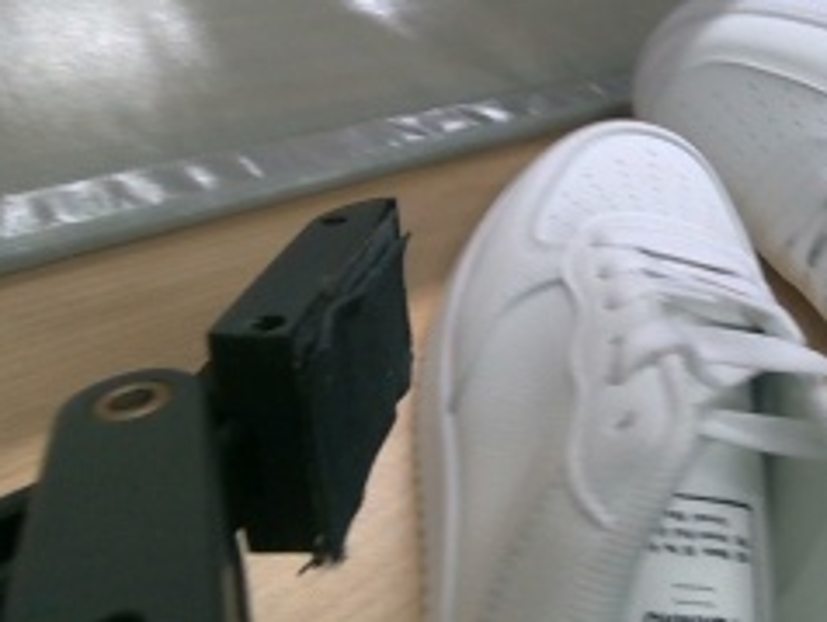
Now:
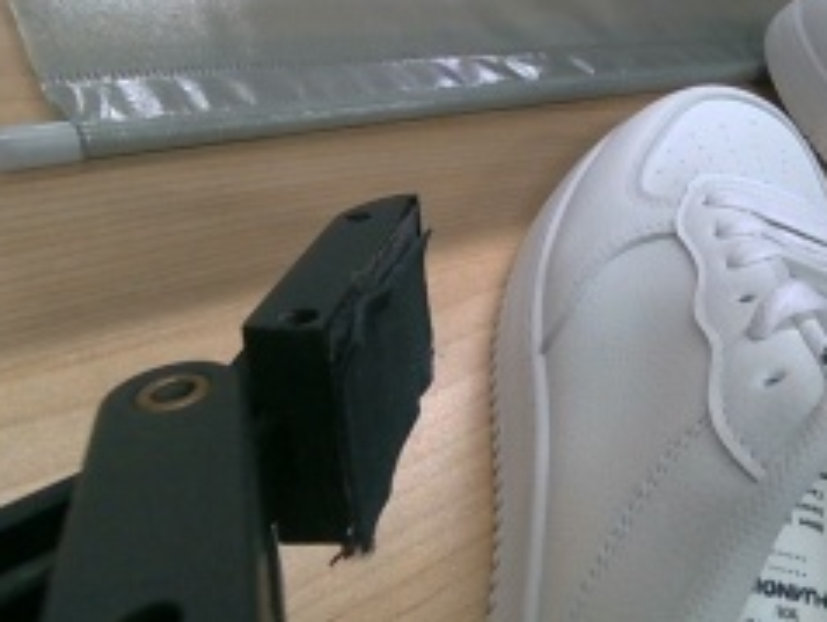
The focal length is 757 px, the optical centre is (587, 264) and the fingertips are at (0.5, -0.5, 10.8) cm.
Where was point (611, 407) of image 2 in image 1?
[504, 461]
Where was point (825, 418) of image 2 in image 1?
[665, 458]
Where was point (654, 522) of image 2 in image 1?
[525, 579]
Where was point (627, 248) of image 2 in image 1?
[520, 299]
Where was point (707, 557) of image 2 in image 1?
[566, 611]
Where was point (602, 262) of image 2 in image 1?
[499, 315]
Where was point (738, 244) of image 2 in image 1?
[618, 284]
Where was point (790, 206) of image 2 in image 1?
[685, 236]
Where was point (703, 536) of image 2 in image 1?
[562, 590]
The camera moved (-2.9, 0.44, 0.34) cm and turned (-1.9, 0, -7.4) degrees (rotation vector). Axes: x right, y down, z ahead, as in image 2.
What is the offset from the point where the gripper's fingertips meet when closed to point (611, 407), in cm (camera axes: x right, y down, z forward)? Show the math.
In image 1: (504, 461)
Lens distortion: small
With the camera's turn undone = (504, 461) rotated by (1.9, 0, 7.4) degrees = (482, 422)
Shift in x = 482 − 611 = -129 px
Pixels from centre = 482 − 587 = -105 px
Depth = (focal length × move right − pixels from centre × move ahead) ÷ shift = (757 × (-2.9) − (-105) × 0.34) ÷ (-129) = (-2195.3 − (-35.7)) ÷ (-129) = -2159.6 ÷ (-129) = 16.7 cm
Right of the camera = (x − centre x) × depth ÷ focal length = (611 − 587) × 16.7 ÷ 757 = 0.5 cm
Down from the camera = (y − centre y) × depth ÷ focal length = (407 − 264) × 16.7 ÷ 757 = 3.2 cm
From the fingertips = (right, down, depth) − fingertips = (0.5, 3.2, 16.7) − (0.5, -0.5, 10.8) = (0.0, 3.7, 5.9) cm
Would the fingertips close on that exact spot? no
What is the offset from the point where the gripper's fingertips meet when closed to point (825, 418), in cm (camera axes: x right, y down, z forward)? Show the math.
In image 1: (665, 458)
Lens distortion: small
With the camera's turn undone = (665, 458) rotated by (1.9, 0, 7.4) degrees = (641, 440)
Shift in x = 641 − 825 = -184 px
Pixels from centre = 641 − 587 = 54 px
Depth = (focal length × move right − pixels from centre × move ahead) ÷ shift = (757 × (-2.9) − 54 × 0.34) ÷ (-184) = (-2195.3 − 18.36) ÷ (-184) = -2213.66 ÷ (-184) = 12.0 cm
Right of the camera = (x − centre x) × depth ÷ focal length = (825 − 587) × 12.0 ÷ 757 = 3.8 cm
Down from the camera = (y − centre y) × depth ÷ focal length = (418 − 264) × 12.0 ÷ 757 = 2.4 cm
From the fingertips = (right, down, depth) − fingertips = (3.8, 2.4, 12.0) − (0.5, -0.5, 10.8) = (3.3, 2.9, 1.2) cm
Would the fingertips close on that exact spot? no
